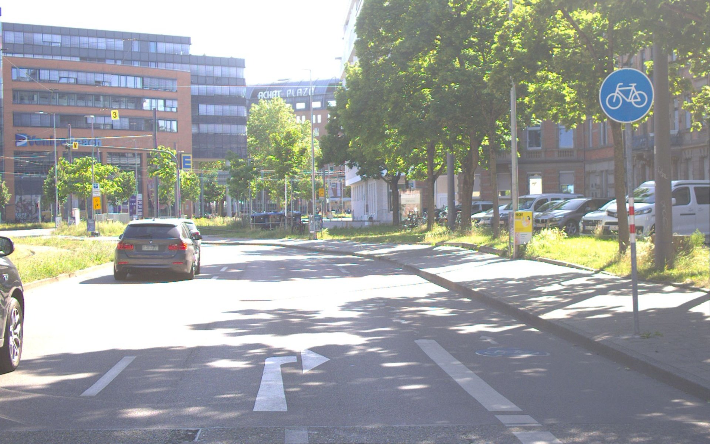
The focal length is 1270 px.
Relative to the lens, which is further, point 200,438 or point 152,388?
point 152,388

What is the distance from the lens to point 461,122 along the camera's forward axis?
40699 millimetres

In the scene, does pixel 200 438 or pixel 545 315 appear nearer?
pixel 200 438

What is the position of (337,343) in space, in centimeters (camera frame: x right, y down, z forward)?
(-18, 150, 1524)

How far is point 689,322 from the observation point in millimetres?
15495

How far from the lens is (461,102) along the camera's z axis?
40.2 metres

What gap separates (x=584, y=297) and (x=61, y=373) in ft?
32.9

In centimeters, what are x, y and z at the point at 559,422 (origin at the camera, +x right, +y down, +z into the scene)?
(152, 149, 930)

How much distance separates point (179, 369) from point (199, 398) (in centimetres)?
221

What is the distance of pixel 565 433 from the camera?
8.84m

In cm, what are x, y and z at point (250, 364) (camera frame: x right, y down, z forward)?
(-106, 151, 1312)

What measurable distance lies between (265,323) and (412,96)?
89.1ft

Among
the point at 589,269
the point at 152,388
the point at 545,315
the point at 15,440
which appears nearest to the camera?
the point at 15,440

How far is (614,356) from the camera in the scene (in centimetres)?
1337

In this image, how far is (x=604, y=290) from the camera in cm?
2124

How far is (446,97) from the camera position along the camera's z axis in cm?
4038

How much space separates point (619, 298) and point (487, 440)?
11.5m

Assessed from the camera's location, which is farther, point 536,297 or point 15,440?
point 536,297

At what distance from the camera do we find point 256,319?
61.1 feet

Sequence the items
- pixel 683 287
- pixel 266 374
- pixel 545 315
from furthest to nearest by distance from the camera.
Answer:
1. pixel 683 287
2. pixel 545 315
3. pixel 266 374

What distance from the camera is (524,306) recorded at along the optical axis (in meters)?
19.3

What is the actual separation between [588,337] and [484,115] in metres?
29.2

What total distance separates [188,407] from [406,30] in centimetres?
3513
